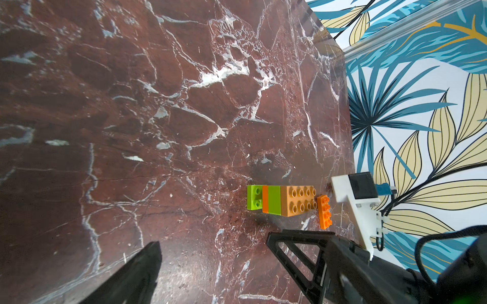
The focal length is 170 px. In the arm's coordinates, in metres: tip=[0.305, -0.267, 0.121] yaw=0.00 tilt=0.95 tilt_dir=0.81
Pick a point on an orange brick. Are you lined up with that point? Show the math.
Orange brick: at (298, 202)
Where the gripper would land if it went straight down: (169, 219)
Error right in the picture ≈ 0.125 m
Error up in the picture ≈ 0.012 m
Picture right, in the arm's axes = (cos(yaw), sin(yaw)) = (cos(0.00), sin(0.00)) = (1.000, 0.000)
Picture up, in the arm's axes = (-sin(yaw), cos(yaw)) = (0.000, 1.000)
Move = error right × picture right + error up × picture up = 0.125 × (1.000, 0.000) + 0.012 × (0.000, 1.000) = (0.125, 0.012) m
Goal = tip + move = (0.305, -0.267) + (0.125, 0.012) = (0.430, -0.255) m
Length of the move = √(0.125² + 0.012²) = 0.126 m
Lined up (within 0.02 m)? 0.126 ≥ 0.02, so no
